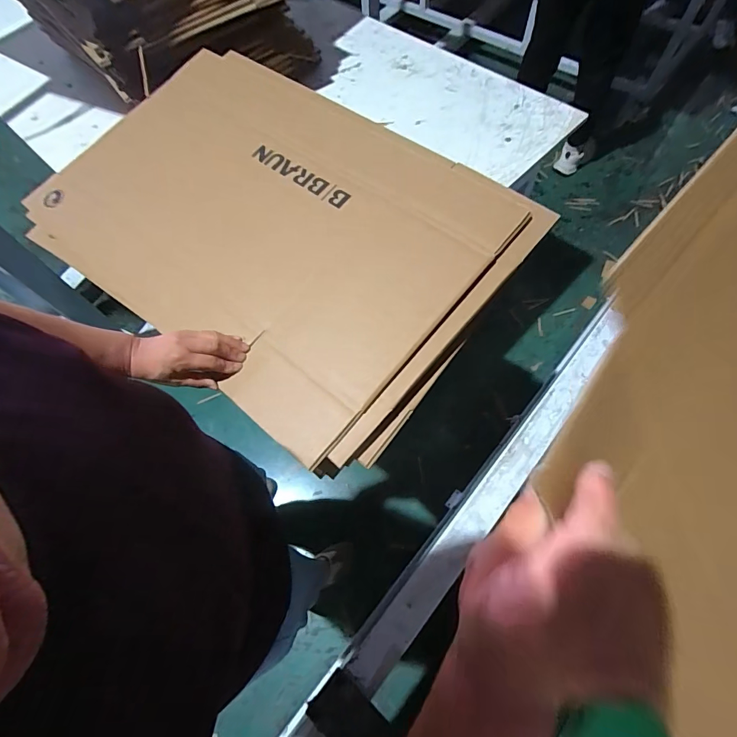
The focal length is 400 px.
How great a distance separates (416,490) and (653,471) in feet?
2.503

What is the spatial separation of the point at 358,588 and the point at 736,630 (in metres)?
0.970

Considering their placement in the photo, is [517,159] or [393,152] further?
[517,159]

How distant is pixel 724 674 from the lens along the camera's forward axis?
0.554m

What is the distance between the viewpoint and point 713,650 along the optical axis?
1.888 feet

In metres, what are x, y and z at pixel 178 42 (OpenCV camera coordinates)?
(-0.437, -0.749, 0.923)

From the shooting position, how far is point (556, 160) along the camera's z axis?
206.9 cm

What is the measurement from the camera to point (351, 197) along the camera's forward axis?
0.652 metres

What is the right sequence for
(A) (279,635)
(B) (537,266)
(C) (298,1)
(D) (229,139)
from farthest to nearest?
(B) (537,266), (C) (298,1), (D) (229,139), (A) (279,635)

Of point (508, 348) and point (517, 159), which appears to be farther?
point (508, 348)

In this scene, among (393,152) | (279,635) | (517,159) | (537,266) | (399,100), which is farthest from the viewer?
(537,266)

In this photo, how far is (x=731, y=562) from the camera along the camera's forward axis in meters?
0.619

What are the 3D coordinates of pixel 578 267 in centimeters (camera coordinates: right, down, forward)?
(95.5, -46.1, 182.4)

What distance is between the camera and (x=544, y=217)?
60.3 cm

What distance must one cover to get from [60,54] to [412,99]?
3.817 ft

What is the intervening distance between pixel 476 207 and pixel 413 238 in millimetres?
105

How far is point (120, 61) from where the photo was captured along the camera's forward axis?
0.903 metres

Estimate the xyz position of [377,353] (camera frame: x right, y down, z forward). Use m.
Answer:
(0.012, -0.021, 0.554)

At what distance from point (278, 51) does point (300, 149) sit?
2.308 feet

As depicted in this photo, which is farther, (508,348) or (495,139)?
(508,348)

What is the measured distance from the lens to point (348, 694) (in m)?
0.512

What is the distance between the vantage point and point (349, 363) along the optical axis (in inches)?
21.62

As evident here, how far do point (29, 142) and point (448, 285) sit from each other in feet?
4.501
